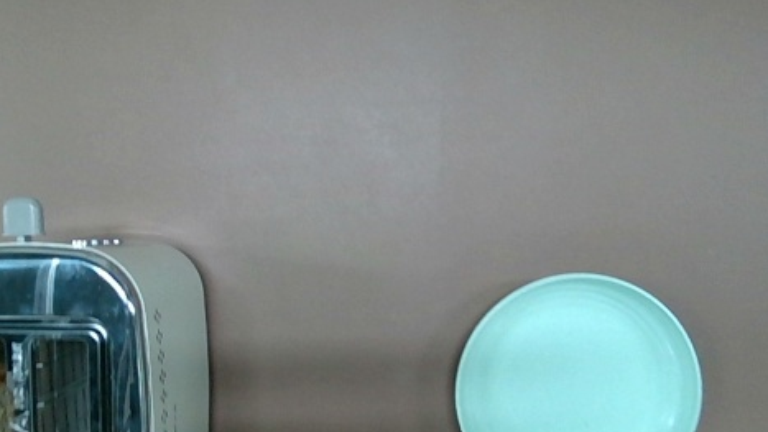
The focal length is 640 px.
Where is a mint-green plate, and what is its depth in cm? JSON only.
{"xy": [578, 378], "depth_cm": 53.6}
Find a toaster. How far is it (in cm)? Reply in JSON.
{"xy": [96, 326], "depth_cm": 37.9}
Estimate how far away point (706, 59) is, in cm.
51.9
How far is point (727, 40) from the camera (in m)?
0.52
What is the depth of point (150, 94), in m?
0.55
